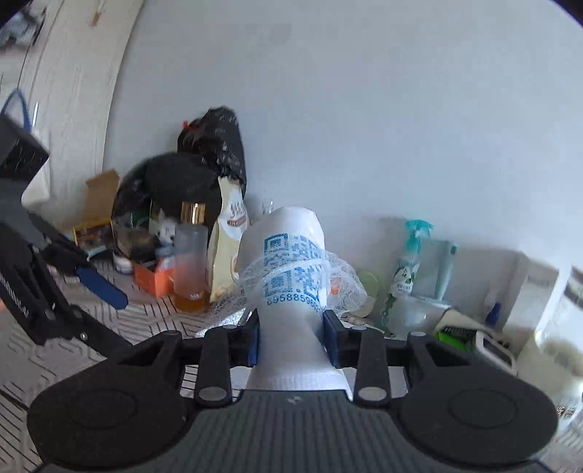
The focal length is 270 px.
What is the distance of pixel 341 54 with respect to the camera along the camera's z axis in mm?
445

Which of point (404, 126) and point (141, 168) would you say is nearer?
point (404, 126)

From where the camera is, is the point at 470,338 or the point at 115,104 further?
the point at 115,104

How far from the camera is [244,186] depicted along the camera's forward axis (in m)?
0.580

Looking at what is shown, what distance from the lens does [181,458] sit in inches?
1.36

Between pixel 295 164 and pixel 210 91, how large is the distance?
0.332 m

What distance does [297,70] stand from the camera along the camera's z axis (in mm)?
492

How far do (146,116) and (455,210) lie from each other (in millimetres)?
919

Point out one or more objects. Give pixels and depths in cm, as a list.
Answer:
- shopping bag (291, 276): 13.5 cm

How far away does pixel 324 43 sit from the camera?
0.454 m

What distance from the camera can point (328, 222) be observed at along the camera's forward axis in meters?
0.529

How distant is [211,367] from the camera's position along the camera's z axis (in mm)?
68

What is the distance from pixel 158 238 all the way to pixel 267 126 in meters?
0.327

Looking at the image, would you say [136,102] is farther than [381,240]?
Yes

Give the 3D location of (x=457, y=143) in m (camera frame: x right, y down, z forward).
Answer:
(0.290, -0.189, 0.389)

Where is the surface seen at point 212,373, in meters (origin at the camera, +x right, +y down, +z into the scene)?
(-0.021, 0.033, 0.065)

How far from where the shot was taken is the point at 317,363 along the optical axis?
0.329ft

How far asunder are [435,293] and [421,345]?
1.354 ft
